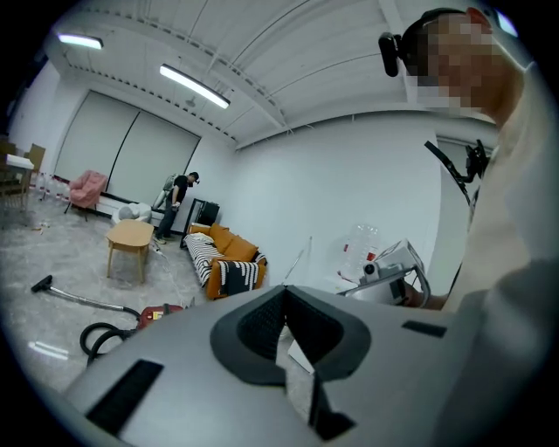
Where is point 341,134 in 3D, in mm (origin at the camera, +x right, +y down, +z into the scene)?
(747, -1132, 1415)

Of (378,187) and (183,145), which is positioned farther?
(183,145)

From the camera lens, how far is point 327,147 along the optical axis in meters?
1.51

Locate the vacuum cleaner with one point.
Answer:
(160, 311)

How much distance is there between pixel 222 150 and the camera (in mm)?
3093

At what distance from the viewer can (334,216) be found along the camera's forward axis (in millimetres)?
1288

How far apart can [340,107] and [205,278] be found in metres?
2.61

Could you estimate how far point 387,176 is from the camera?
1.00m

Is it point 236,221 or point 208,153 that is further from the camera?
point 208,153

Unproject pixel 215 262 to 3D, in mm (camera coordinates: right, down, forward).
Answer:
(-658, 389, 1200)

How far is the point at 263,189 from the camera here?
2140 millimetres

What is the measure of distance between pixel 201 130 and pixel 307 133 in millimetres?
2725

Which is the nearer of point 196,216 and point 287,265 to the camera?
point 287,265

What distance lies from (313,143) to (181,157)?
311.3cm

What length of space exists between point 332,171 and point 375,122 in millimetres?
830

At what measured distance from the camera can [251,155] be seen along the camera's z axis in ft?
8.99

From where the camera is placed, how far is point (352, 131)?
4.323ft

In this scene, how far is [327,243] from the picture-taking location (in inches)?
50.18
